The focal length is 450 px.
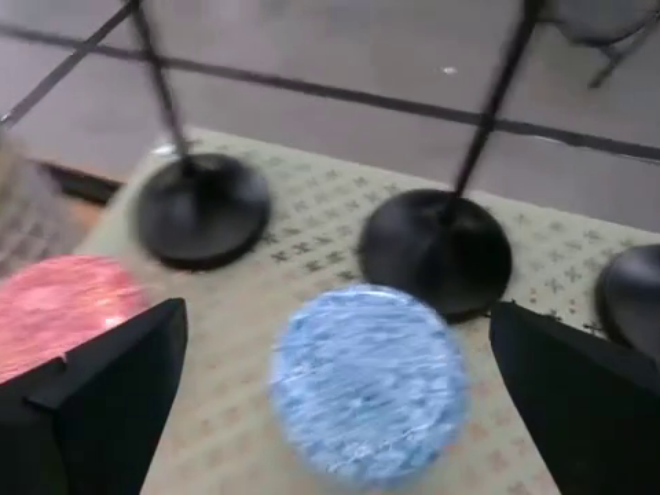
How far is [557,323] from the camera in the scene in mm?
94

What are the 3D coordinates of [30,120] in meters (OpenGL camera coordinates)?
(-1.189, 0.506, -1.686)

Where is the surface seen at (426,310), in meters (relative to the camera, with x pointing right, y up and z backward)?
(0.032, -0.021, -0.153)

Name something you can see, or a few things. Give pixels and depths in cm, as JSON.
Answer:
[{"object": "pink candle", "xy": [43, 323], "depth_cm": 14.5}, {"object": "blue candle", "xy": [371, 378], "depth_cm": 14.1}]

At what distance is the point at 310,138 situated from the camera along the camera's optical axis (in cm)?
165.2

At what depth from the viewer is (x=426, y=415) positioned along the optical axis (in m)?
0.135

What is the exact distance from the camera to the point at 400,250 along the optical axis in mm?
198

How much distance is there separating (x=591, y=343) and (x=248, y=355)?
0.133 m

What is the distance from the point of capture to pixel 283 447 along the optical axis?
0.167 meters

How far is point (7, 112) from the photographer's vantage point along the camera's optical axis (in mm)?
1711

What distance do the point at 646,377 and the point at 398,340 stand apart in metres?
0.081

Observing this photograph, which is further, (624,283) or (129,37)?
(129,37)

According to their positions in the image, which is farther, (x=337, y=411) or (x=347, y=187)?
(x=347, y=187)

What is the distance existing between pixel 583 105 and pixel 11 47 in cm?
248.5

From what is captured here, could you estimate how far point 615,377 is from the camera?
7.3 cm

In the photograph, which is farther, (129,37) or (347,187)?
(129,37)

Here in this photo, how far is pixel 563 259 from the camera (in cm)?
21.2

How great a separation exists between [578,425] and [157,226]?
18.3 centimetres
